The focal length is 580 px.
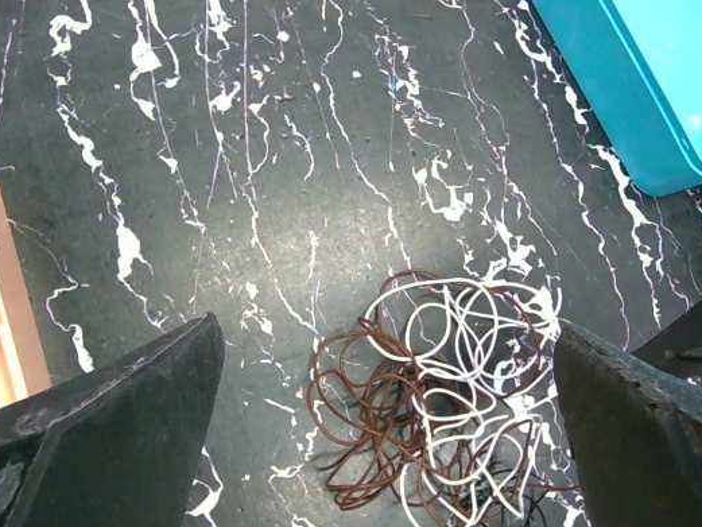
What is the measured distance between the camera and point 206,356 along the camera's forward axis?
14.2 cm

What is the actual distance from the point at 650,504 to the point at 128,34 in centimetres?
34.2

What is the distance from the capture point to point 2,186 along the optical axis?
1.021 ft

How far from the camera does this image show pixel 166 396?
4.63 inches

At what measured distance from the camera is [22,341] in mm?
278

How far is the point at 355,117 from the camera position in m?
0.357

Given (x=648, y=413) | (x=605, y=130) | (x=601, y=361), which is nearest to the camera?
(x=648, y=413)

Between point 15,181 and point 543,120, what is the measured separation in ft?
1.038

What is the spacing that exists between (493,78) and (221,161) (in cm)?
18.5

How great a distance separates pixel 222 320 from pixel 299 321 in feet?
0.138

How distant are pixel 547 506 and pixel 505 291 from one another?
0.445 feet

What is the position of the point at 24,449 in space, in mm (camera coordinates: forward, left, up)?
(75, 40, -23)

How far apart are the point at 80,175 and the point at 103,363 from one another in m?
0.100

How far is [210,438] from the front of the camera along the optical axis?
318mm

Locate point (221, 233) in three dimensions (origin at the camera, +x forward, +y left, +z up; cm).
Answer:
(33.2, 7.1, 1.7)

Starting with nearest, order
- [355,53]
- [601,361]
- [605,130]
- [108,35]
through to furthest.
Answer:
1. [601,361]
2. [108,35]
3. [355,53]
4. [605,130]

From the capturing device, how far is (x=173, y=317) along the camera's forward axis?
1.053 ft

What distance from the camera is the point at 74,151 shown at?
0.320 metres

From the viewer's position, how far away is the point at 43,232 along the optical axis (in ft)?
1.026

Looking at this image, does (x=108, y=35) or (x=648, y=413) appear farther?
(x=108, y=35)

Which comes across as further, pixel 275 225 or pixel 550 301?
pixel 550 301

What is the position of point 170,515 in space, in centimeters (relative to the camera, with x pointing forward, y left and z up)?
(12.0, 3.6, -5.1)

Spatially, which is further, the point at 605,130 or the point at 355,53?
the point at 605,130
